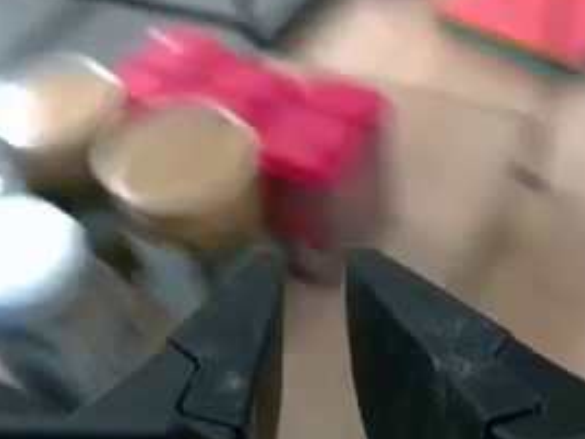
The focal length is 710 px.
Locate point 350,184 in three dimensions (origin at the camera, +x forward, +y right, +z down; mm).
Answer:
(310, 24, -16)

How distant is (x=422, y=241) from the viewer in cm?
36.9

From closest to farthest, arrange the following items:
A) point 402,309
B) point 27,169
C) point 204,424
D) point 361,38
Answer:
1. point 204,424
2. point 402,309
3. point 27,169
4. point 361,38

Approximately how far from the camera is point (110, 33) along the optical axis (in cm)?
221.0

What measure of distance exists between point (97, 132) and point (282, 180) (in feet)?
0.27

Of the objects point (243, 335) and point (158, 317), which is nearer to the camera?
point (243, 335)

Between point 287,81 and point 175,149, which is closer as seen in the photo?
point 175,149

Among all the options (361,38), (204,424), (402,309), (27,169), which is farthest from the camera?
(361,38)

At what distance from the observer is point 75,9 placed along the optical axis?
234.9 centimetres

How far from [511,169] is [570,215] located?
5.9cm

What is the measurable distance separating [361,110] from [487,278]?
0.14 meters

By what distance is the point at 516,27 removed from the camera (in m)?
0.53

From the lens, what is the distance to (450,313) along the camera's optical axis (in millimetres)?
83

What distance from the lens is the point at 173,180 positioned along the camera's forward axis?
262 millimetres

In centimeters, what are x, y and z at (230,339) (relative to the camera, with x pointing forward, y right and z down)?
(7.4, -0.7, 1.2)

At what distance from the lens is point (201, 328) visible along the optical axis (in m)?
0.08

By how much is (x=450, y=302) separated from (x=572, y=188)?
38.4 centimetres

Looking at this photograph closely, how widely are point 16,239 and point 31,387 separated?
0.178 ft

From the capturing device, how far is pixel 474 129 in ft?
1.37

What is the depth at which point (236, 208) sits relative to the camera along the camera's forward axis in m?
0.26

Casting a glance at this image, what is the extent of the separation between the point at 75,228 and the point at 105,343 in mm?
48

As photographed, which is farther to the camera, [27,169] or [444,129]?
[444,129]

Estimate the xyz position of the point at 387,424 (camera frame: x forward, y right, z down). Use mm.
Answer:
(86, 11, 24)
